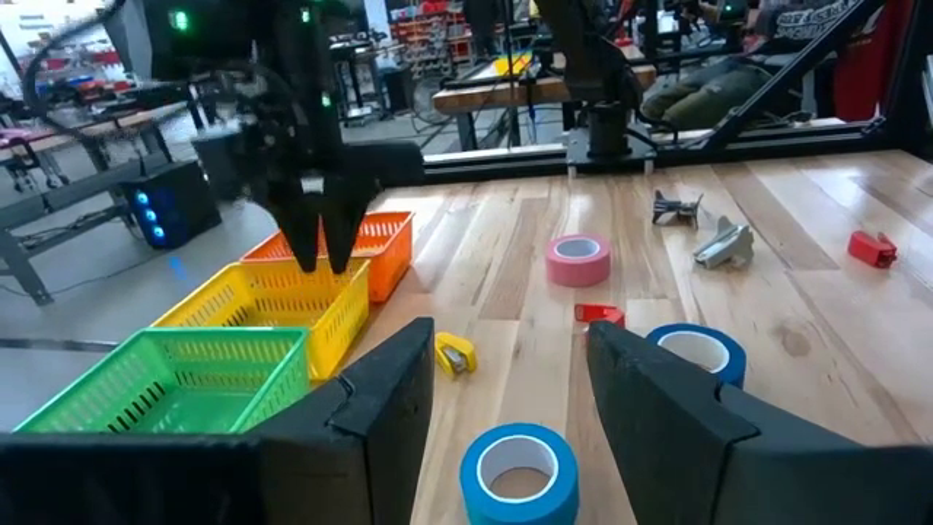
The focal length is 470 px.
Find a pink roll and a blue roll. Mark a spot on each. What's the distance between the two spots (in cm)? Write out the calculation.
Pink roll: at (578, 253), depth ≈ 46.4 cm
Blue roll: at (519, 445), depth ≈ 26.2 cm
Difference in the image plane ≈ 13.7 cm
Depth difference = 46.4 − 26.2 = 20.2 cm
Total distance = √(difference in the image plane² + depth difference²) = √(13.7² + 20.2²) = 24.4 cm
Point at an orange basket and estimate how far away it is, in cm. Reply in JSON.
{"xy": [394, 245], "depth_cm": 47.2}
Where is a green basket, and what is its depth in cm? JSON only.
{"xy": [190, 379], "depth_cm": 37.2}
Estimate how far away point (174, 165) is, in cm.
324.2
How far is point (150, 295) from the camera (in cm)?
260.0
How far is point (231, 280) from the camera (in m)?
0.452
